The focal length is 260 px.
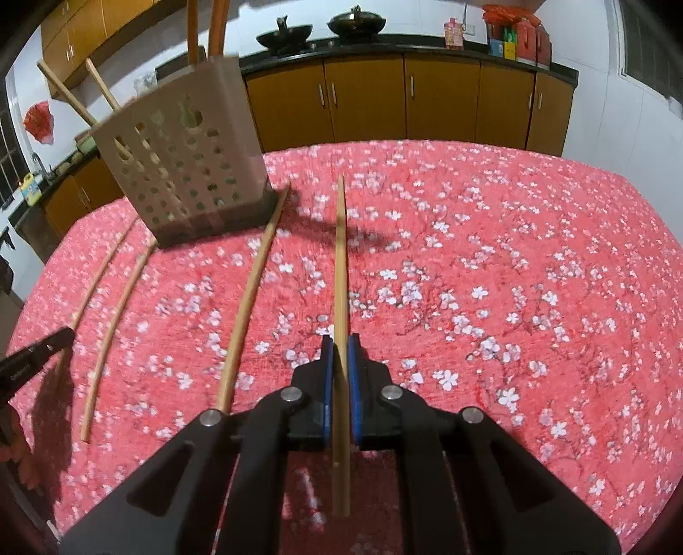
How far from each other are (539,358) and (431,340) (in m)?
0.067

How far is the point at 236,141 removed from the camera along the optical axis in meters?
0.155

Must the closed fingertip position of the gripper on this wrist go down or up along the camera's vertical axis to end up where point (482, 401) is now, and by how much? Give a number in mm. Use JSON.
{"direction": "down", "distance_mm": 23}

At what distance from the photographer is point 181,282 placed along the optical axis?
0.180 meters

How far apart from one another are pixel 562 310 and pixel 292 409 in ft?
0.555

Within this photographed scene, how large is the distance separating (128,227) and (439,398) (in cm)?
38.7

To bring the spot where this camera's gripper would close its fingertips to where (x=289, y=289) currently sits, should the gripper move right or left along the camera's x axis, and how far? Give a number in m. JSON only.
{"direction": "left", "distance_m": 0.033}

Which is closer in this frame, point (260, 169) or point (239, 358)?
point (239, 358)

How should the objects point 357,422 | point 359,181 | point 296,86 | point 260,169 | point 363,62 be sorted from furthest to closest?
point 296,86 > point 363,62 > point 359,181 > point 260,169 > point 357,422

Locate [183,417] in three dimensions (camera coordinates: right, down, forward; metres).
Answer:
(-0.088, 0.078, 0.112)

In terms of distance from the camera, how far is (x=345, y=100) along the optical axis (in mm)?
1047

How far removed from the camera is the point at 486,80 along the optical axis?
90.2 cm

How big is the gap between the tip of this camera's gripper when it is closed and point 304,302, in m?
0.041

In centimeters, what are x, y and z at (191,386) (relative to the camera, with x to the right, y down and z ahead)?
(-8.6, 6.2, 12.5)

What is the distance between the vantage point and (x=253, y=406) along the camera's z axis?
0.382 feet

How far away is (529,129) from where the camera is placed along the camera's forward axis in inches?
42.16

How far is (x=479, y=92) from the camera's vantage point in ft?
3.152

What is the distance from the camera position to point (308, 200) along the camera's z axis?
0.746 feet

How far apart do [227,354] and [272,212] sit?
0.129 metres

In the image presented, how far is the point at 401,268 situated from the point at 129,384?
0.666ft

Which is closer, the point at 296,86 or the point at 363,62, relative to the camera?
the point at 363,62

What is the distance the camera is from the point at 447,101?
1.025m

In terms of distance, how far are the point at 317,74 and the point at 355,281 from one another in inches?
48.03

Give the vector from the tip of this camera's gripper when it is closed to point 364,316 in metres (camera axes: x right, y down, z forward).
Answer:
(0.012, -0.016, 0.015)

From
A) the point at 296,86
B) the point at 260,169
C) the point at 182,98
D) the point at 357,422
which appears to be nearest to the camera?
the point at 357,422

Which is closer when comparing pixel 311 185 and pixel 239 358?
pixel 239 358

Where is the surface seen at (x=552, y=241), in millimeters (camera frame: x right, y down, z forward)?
(177, -31, 165)
